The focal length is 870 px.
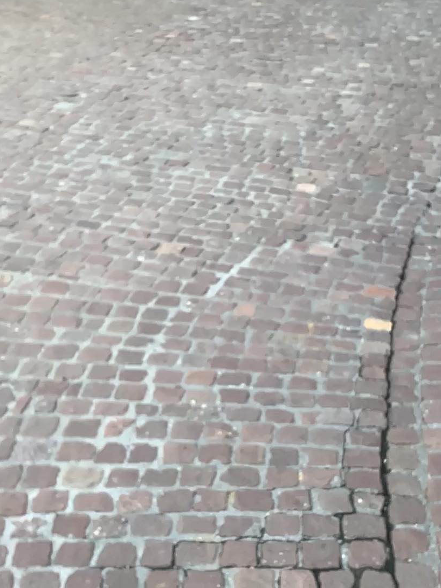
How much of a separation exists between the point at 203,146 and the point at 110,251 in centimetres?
139

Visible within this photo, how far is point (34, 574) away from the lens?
1998mm

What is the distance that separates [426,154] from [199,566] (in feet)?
10.4

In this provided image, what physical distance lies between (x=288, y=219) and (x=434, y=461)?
1.77 metres

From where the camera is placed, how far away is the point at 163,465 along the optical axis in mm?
2356

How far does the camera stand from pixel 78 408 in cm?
260

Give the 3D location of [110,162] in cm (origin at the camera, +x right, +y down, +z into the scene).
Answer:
(-56, -68, 456)

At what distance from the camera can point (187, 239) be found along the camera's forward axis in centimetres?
370

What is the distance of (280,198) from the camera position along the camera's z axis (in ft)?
13.5

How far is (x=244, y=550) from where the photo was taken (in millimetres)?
2058

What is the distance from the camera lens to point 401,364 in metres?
2.79

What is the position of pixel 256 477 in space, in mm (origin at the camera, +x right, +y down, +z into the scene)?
(96, 491, 2300)

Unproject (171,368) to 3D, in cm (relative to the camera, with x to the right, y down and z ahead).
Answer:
(-16, 24, 279)

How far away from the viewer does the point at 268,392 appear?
2663mm

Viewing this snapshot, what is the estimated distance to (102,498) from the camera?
2244mm
